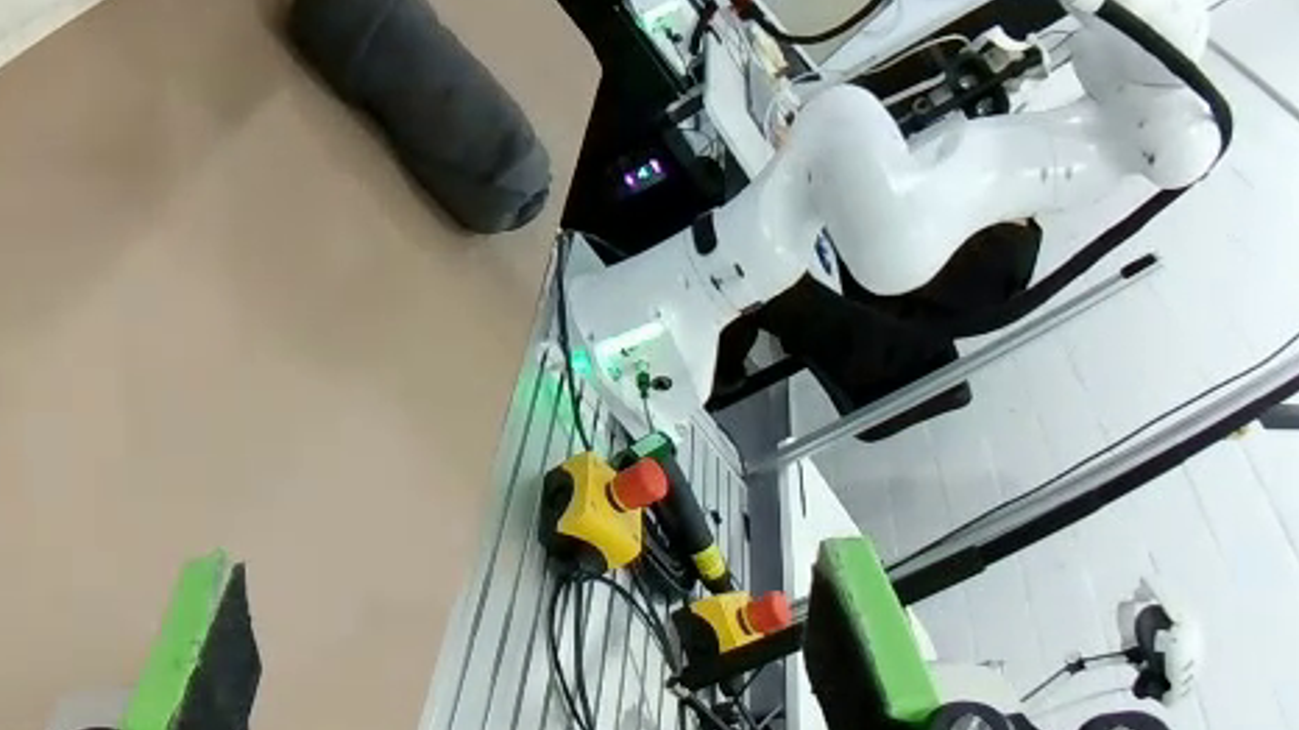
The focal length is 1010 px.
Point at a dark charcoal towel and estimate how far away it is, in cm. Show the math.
Location: (366, 29)
Edge pixels: (383, 127), (467, 50)
Apparent size = √((467 - 383)² + (127 - 50)²) = 114 px
Actual size ≈ 7.1 cm
Distance = focal length · actual size / apparent size = 1010 · 7.1 / 114 = 62.9 cm
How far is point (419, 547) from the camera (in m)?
0.476
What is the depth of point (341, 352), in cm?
49.8
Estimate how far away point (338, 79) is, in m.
0.607
